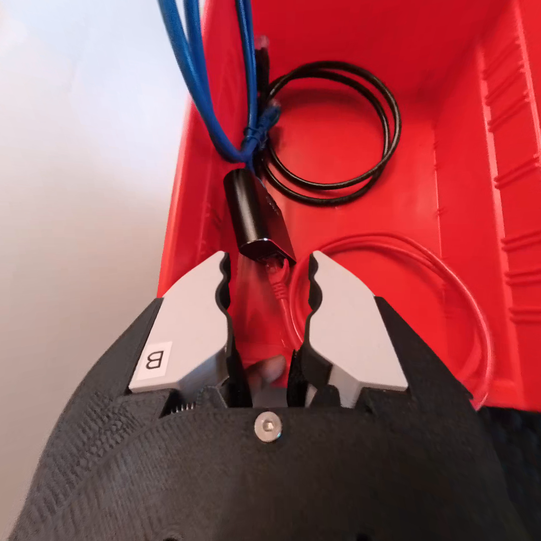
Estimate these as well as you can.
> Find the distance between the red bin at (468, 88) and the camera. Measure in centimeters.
approximately 18.8 cm
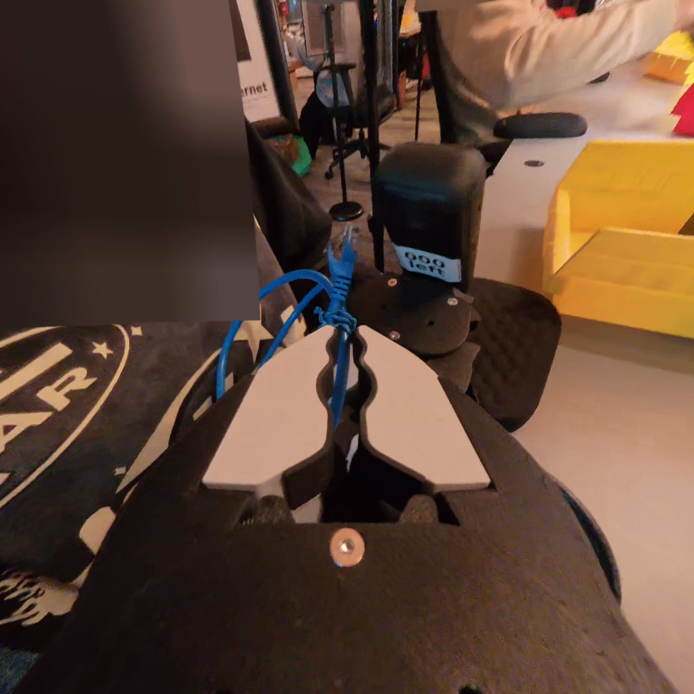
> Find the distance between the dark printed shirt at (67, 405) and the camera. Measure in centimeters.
approximately 16.8 cm
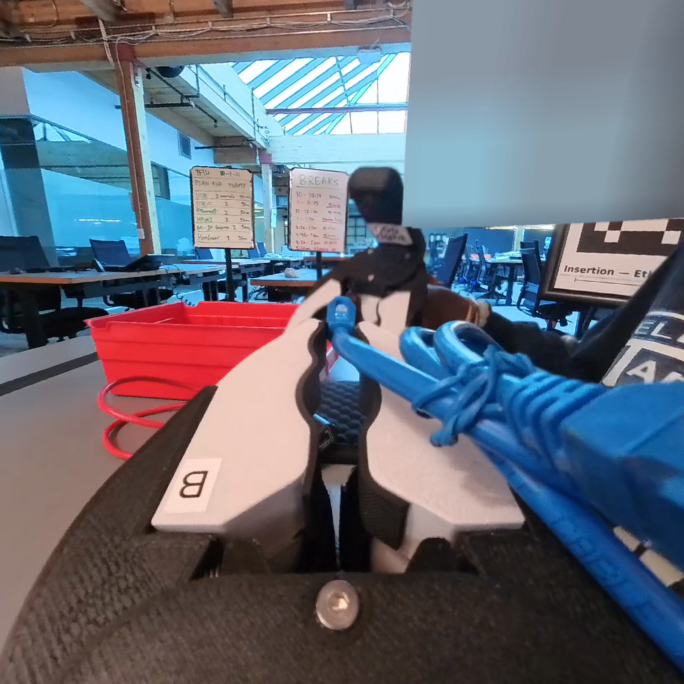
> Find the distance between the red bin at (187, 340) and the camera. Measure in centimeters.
approximately 43.9 cm
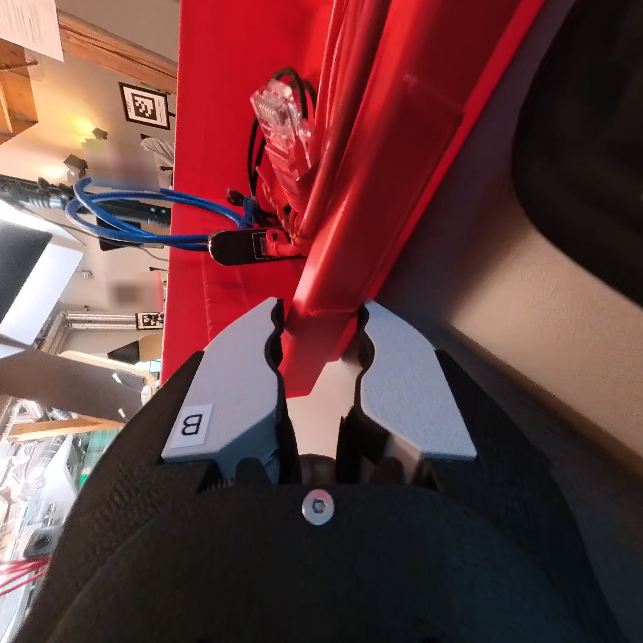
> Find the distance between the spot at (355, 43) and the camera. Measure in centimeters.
approximately 6.4 cm
